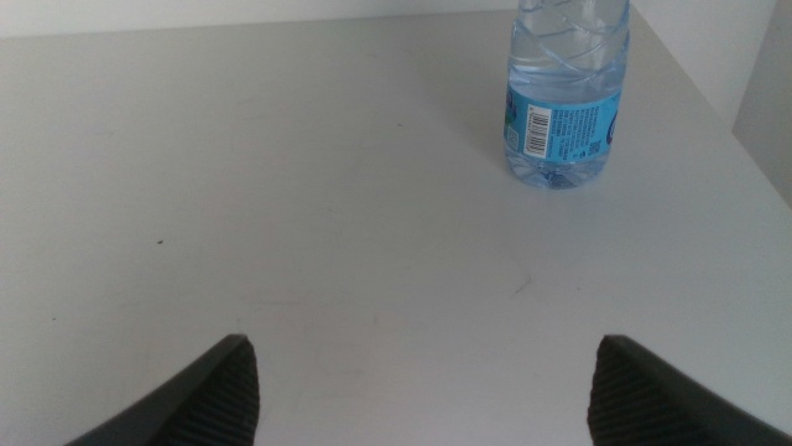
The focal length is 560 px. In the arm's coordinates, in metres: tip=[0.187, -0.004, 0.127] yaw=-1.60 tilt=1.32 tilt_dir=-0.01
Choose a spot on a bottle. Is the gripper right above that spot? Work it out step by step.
Bottle: pixel (571, 35)
Going straight down, the gripper lands: below the image
Offset right in the image ≈ 0.087 m
Offset up in the image ≈ 0.221 m
Image right, in the arm's axes = (cos(yaw), sin(yaw)) = (cos(-1.60), sin(-1.60)) = (-0.029, -1.000)
Image up, in the arm's axes = (-sin(yaw), cos(yaw)) = (1.000, -0.029)
Move = offset right × image right + offset up × image up = 0.087 × (-0.029, -1.000) + 0.221 × (1.000, -0.029) = (0.218, -0.093) m
Target = tip + move = (0.187, -0.004) + (0.218, -0.093) = (0.405, -0.097) m
Distance to move = √(0.218² + (-0.093)²) = 0.237 m
Lined up (within 0.02 m)? 0.237 ≥ 0.02, so no
